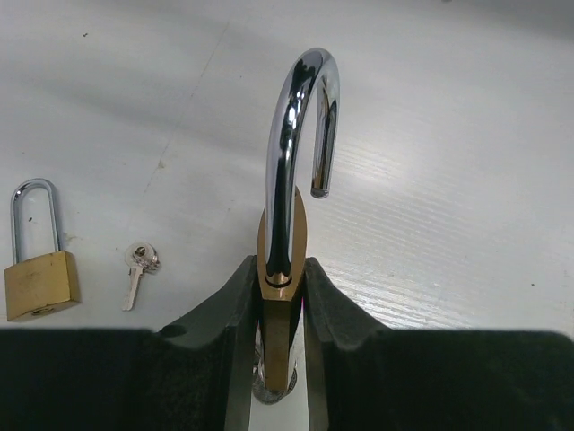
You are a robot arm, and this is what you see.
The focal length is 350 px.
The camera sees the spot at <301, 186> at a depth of 19.4 cm.
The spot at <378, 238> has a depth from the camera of 18.7 cm.
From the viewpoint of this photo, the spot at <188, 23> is 22.4 cm away.
